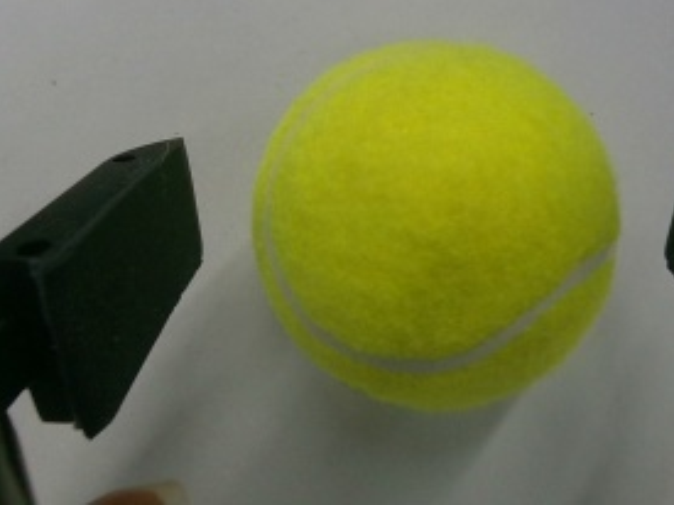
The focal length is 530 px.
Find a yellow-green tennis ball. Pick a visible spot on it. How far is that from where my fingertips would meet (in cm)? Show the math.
Where the fingertips would meet: at (423, 188), depth: about 10.8 cm
Yellow-green tennis ball: at (437, 214), depth: about 6.9 cm
Forward = object depth - fingertip depth = 6.9 - 10.8 = -3.9 cm
Right of the fingertips: about 0.0 cm
Down from the fingertips: about 0.5 cm
Straight-line distance = sqrt(forward^2 + right^2 + down^2) = sqrt((-3.9)^2 + 0.0^2 + 0.5^2) = 3.9 cm
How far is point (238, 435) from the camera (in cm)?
11.4
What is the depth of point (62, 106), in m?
0.131
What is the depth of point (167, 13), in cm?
14.3
